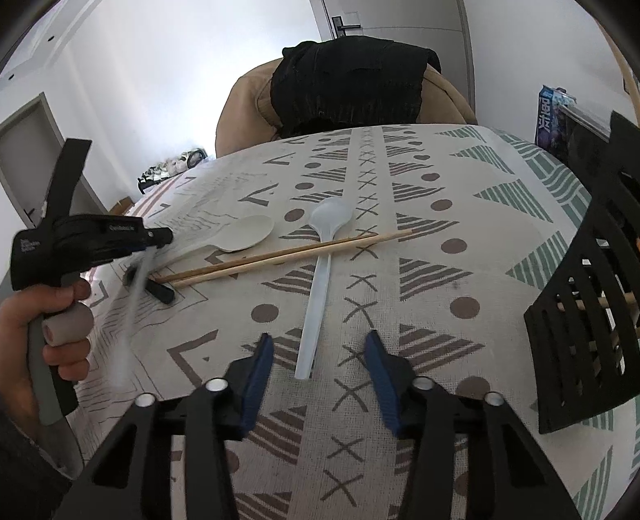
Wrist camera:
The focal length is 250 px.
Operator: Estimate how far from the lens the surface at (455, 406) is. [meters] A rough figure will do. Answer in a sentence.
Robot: From where the picture was taken, the surface at (455, 406) is about 0.06 m away.
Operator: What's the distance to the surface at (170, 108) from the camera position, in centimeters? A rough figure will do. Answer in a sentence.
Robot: The surface at (170, 108) has a depth from the camera of 133 cm.
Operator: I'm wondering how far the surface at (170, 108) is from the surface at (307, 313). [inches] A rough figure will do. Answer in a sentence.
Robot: The surface at (307, 313) and the surface at (170, 108) are 78 in apart.
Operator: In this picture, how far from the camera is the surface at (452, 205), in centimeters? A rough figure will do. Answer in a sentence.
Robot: The range from the camera to the surface at (452, 205) is 18 cm.
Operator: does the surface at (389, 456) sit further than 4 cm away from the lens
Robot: yes
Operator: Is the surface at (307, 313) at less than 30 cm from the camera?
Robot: yes
